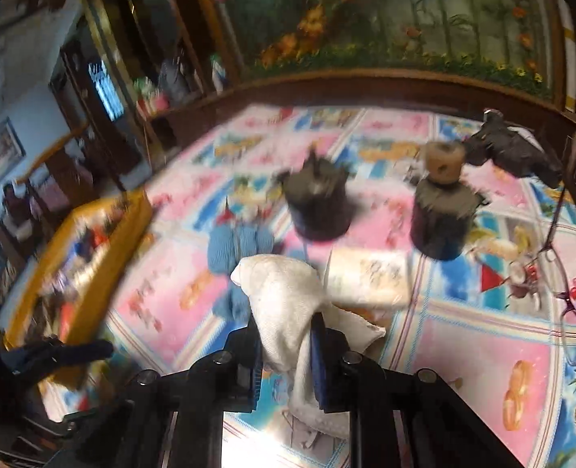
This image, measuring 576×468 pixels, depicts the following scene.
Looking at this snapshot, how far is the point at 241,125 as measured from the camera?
1.825 feet

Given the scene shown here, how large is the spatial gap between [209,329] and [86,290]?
0.170m

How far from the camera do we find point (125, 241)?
0.970 ft

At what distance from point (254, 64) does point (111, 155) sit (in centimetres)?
300.2

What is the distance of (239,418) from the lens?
13.9cm

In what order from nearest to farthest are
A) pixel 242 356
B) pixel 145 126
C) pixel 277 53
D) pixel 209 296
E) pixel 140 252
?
pixel 242 356
pixel 209 296
pixel 140 252
pixel 277 53
pixel 145 126

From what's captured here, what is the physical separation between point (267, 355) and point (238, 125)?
0.569m

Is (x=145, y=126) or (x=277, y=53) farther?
(x=145, y=126)

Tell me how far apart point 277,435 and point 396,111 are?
56.7 centimetres

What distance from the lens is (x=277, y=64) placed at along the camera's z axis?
45.70 inches

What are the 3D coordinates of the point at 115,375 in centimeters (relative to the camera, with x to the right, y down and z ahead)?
(-17.4, 14.1, 17.5)

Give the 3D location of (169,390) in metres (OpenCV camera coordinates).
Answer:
(-0.039, 0.051, 0.063)

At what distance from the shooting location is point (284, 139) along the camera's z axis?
0.451 m

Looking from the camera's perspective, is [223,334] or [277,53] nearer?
[223,334]

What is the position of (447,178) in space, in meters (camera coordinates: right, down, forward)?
(0.121, -0.043, 0.158)

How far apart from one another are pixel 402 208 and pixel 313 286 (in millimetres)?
183

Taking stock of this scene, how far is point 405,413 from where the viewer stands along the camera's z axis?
0.198 feet

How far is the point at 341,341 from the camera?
3.47 inches

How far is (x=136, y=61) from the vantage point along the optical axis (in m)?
1.478

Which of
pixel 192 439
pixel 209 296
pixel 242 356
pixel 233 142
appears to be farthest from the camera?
pixel 233 142

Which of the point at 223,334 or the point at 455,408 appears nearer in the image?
the point at 455,408

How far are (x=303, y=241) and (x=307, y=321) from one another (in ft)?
0.485

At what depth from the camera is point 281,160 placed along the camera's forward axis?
38.6cm
